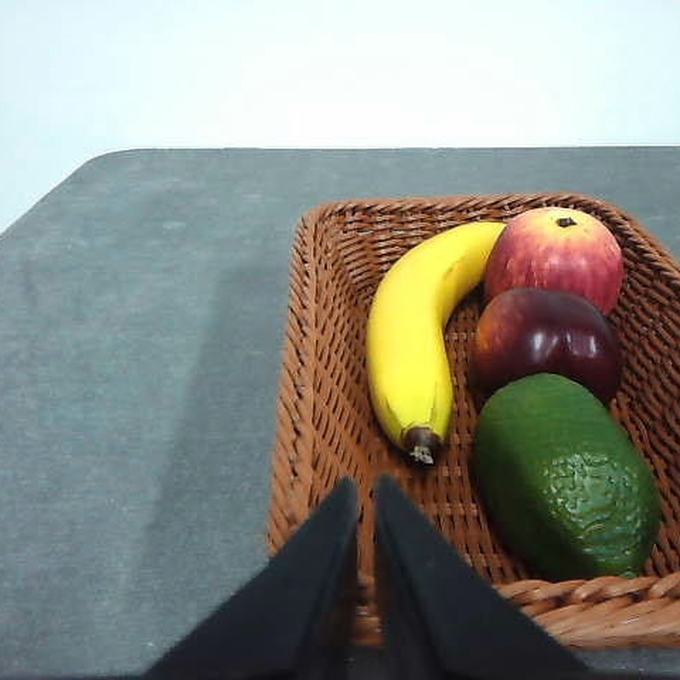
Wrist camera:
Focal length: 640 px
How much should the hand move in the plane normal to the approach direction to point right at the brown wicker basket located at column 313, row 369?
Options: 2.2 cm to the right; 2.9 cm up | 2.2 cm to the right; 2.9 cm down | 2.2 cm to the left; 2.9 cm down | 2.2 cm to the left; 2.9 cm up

2.2 cm to the left; 2.9 cm down

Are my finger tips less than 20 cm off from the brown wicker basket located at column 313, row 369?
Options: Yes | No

Yes

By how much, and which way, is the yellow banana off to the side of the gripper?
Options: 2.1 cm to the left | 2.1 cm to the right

2.1 cm to the right

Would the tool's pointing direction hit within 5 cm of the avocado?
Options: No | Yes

No

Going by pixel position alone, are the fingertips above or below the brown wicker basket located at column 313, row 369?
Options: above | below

below

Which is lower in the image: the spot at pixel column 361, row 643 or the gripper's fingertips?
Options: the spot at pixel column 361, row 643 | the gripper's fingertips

the spot at pixel column 361, row 643

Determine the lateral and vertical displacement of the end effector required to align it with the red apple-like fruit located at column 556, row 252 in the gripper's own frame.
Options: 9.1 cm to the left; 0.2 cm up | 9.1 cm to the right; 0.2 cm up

9.1 cm to the right; 0.2 cm up

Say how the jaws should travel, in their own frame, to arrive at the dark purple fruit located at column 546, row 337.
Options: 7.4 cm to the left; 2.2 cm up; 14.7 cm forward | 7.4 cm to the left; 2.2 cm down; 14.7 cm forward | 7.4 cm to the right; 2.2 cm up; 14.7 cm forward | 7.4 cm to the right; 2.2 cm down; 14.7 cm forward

7.4 cm to the right; 2.2 cm down; 14.7 cm forward

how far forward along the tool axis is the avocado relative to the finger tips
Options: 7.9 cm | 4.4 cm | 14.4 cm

7.9 cm

